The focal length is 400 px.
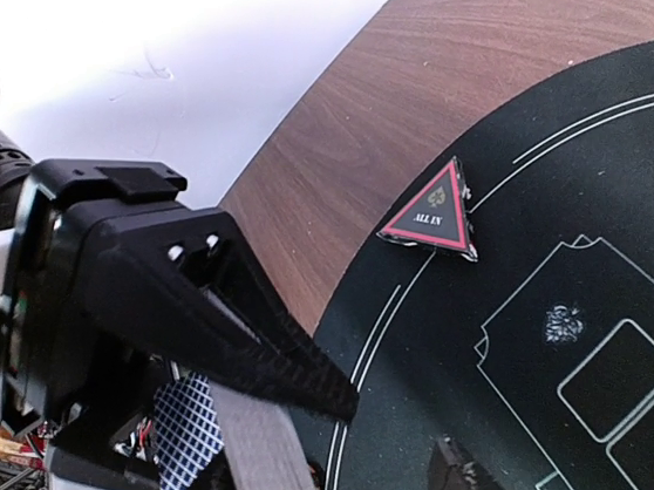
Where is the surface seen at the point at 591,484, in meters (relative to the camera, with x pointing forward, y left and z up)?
(0.116, -0.107, -0.098)

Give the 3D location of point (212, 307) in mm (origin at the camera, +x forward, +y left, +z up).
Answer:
(89, 27, -15)

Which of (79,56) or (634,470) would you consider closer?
(634,470)

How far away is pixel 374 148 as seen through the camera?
0.30 meters

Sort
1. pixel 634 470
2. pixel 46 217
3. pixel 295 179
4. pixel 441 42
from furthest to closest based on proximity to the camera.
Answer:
pixel 295 179, pixel 441 42, pixel 634 470, pixel 46 217

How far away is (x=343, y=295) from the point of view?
25.8 cm

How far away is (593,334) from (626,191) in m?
0.07

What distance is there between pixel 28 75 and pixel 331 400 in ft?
1.65

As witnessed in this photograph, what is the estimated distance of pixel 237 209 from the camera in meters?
0.42

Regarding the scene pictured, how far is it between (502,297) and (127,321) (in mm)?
167

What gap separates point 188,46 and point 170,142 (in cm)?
12.3

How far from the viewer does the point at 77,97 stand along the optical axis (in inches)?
15.55

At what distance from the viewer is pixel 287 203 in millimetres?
355

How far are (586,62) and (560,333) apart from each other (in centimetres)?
17.0

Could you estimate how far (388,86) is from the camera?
0.33m

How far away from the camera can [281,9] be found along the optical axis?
423mm

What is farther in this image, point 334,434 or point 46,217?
point 334,434

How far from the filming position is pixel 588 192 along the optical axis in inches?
6.68

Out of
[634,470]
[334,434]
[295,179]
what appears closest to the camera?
[634,470]

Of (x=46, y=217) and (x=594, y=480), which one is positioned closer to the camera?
(x=46, y=217)

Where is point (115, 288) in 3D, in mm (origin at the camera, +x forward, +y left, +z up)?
(78, 46, -9)

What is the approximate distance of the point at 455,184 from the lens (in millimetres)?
221

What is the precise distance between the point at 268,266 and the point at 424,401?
18.8cm
